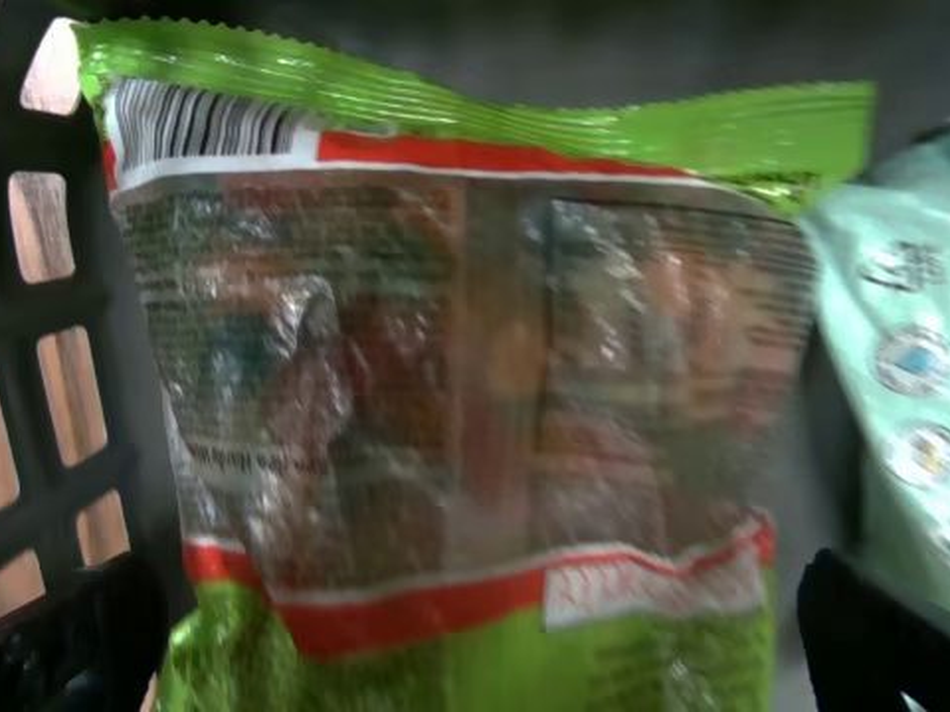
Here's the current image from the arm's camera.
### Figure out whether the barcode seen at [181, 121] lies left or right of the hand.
Left!

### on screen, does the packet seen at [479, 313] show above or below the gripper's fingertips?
In the 2D image, the packet seen at [479, 313] is above the gripper's fingertips.

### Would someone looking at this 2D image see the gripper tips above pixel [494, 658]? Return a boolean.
True.

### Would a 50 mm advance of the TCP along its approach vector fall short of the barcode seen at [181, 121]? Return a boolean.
false

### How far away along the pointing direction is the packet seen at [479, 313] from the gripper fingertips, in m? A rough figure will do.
Something like 0.02 m.

